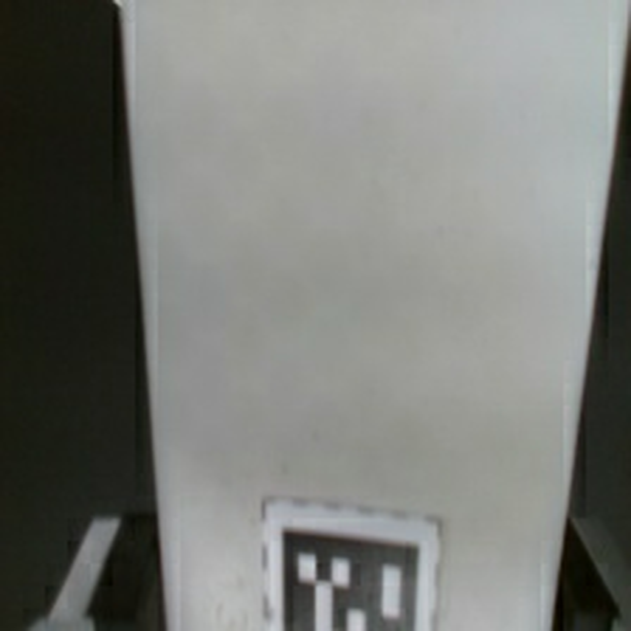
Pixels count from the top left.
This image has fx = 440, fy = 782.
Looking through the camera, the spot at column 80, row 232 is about 172 mm away.
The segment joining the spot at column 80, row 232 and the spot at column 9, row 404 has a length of 53 mm.
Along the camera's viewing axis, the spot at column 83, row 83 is 164 mm out.
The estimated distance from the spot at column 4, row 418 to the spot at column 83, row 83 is 86 mm.
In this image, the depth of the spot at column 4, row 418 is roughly 183 mm.
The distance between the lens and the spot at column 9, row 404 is 183 mm.
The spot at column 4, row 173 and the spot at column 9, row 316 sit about 32 mm from each other.
